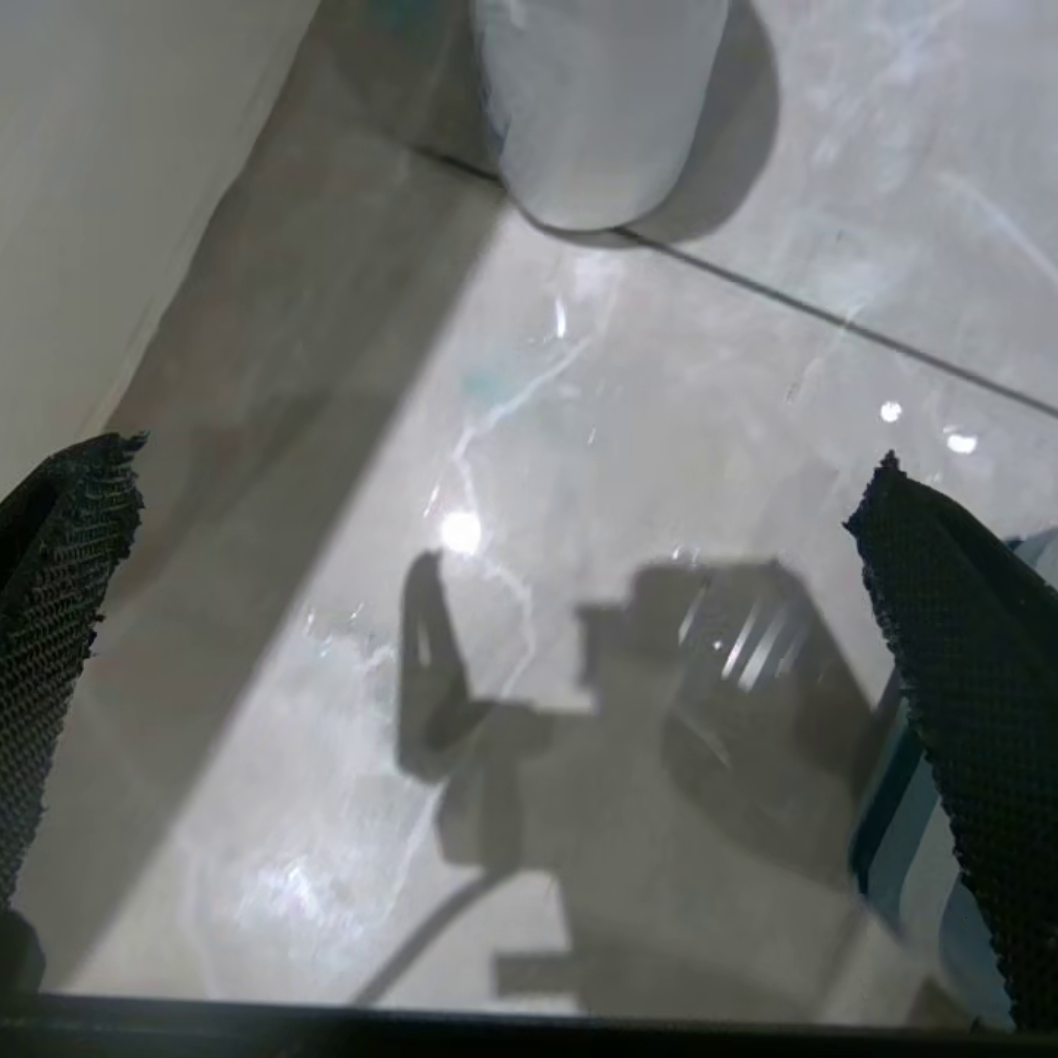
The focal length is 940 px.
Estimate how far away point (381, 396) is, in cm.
28.0
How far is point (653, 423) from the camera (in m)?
0.265
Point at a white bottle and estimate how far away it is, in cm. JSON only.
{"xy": [595, 63], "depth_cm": 19.2}
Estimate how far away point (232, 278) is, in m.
0.290
